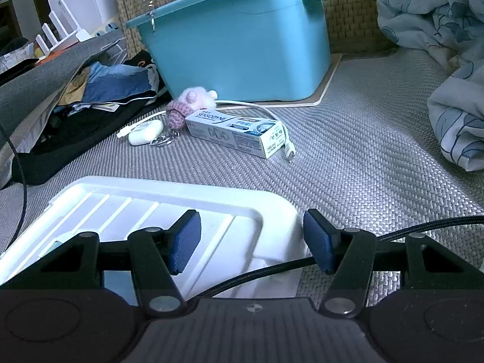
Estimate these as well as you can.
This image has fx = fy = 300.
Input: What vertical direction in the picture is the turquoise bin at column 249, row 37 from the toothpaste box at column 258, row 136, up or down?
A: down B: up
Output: B
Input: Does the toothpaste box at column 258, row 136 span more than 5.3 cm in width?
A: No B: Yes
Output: A
